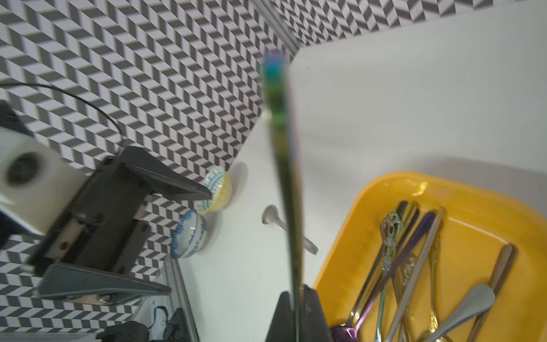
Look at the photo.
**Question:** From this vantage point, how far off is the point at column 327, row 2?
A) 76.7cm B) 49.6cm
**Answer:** B

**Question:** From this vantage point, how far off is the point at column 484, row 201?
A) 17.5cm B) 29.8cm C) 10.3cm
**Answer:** A

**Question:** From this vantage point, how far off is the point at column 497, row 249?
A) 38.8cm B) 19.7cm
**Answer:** B

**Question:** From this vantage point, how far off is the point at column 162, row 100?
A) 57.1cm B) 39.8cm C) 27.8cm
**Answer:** A

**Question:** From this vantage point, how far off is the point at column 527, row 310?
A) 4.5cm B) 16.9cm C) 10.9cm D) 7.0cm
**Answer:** B

